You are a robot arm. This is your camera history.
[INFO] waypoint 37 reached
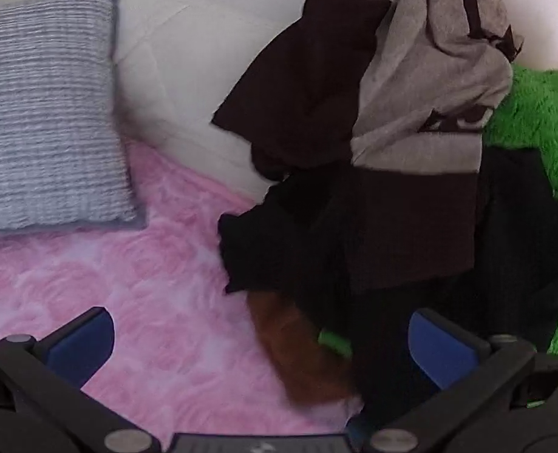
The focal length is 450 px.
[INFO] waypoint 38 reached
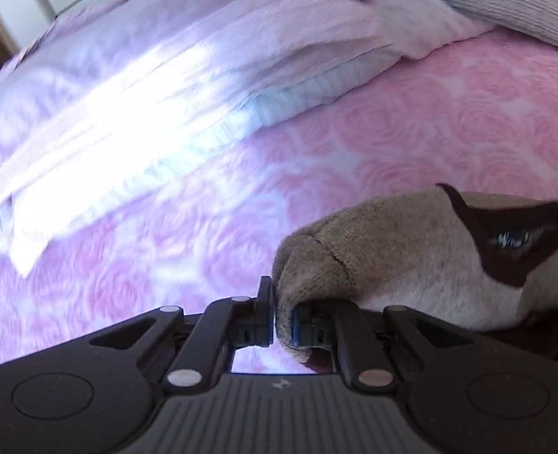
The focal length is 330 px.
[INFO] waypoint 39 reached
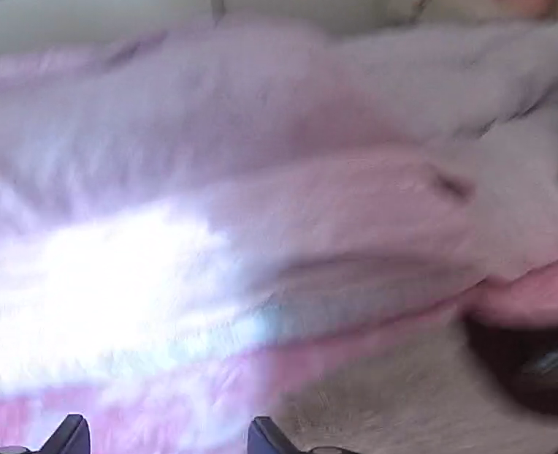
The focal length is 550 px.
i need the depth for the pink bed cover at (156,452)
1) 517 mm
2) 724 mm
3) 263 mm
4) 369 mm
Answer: 1)
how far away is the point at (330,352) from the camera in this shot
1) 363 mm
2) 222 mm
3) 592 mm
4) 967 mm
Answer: 3)
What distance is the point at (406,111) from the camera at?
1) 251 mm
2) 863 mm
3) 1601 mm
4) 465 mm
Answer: 2)
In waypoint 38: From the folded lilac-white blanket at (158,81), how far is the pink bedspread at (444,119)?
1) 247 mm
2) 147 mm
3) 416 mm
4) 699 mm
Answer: 3)
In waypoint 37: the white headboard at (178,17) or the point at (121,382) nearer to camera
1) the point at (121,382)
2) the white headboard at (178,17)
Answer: 1)
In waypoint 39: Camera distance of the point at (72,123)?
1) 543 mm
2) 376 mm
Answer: 1)
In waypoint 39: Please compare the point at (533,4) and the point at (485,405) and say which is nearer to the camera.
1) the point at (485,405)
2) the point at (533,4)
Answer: 1)
